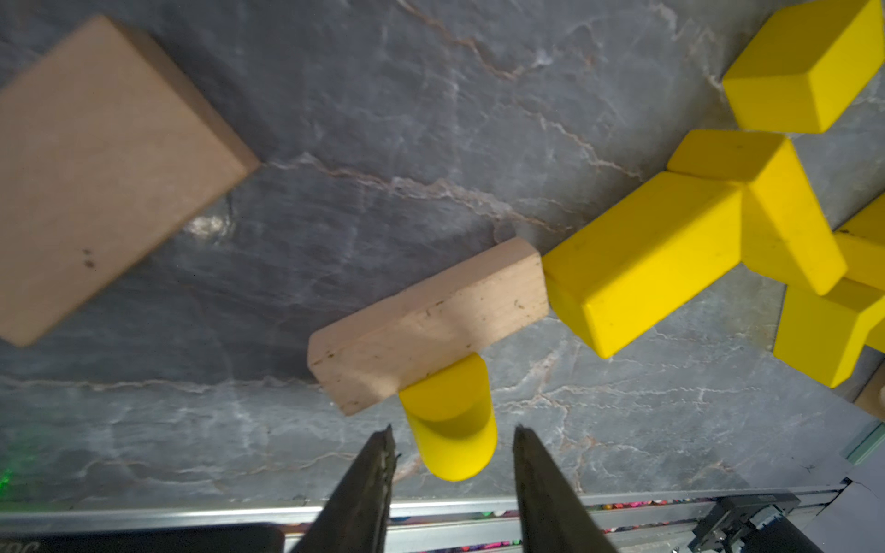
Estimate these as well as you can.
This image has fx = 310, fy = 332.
Input: how much to nudge the hand left or right for the yellow cube seen at (662,244)
Give it in cm.
Output: 6 centimetres to the right
Input: For alignment with the yellow cube seen at (662,244), how much vertical motion in the tool frame does the gripper need in cm?
Output: 5 centimetres up
Input: camera view, up or down, to get the fingers pointed at the yellow cylinder
Output: Up
